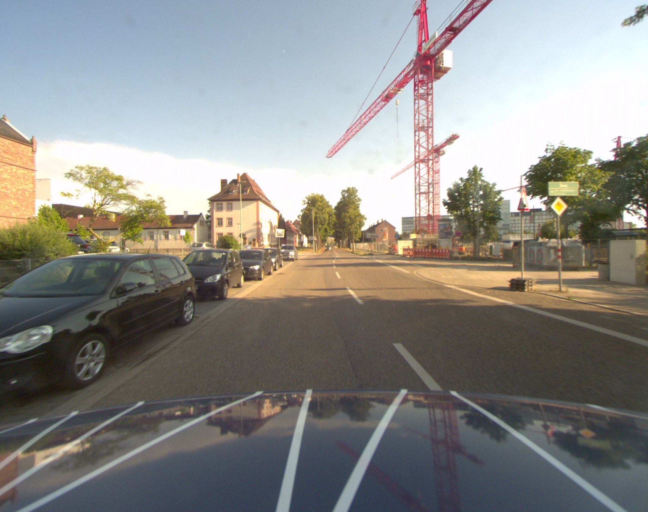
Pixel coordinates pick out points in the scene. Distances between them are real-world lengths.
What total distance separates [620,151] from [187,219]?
67646 mm

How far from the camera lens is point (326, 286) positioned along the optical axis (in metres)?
11.5

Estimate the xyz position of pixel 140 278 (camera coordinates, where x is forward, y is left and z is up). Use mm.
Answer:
(4326, 2930, -353)

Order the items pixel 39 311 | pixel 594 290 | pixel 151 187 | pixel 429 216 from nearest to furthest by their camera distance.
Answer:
pixel 39 311 → pixel 594 290 → pixel 151 187 → pixel 429 216

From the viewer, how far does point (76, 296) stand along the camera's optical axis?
4379 millimetres

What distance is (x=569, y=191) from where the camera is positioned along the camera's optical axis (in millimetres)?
8441

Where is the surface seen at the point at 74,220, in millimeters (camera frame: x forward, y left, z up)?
(63904, 59991, 8564)

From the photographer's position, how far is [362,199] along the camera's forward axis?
7433 cm

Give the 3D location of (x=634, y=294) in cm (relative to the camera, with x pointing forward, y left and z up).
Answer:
(878, -913, -112)

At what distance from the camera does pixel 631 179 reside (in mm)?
23357

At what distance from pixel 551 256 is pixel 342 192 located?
6355cm

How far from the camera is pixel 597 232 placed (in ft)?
165

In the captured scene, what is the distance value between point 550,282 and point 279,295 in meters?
9.92

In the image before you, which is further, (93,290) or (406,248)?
(406,248)

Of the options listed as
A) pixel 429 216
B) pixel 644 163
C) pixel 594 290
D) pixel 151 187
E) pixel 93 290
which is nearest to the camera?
pixel 93 290

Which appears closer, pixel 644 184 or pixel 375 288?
pixel 375 288

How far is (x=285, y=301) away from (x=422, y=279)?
262 inches

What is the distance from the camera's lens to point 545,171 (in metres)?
18.2

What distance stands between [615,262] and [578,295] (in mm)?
2861

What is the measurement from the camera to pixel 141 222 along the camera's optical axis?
44.4 feet

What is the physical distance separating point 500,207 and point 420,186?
40.7 ft

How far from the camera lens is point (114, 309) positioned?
3.51m
